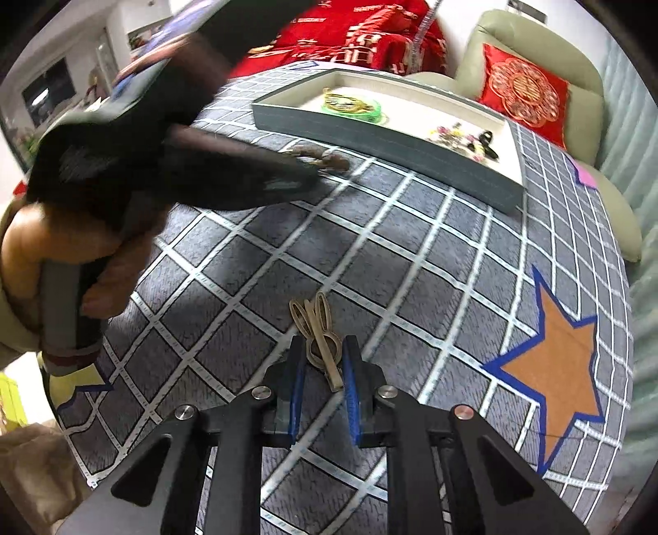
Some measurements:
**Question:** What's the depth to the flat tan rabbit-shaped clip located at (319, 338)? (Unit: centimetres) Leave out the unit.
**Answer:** 13

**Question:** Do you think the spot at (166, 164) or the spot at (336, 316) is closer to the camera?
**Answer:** spot at (166, 164)

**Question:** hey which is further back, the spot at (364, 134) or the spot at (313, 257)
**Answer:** spot at (364, 134)

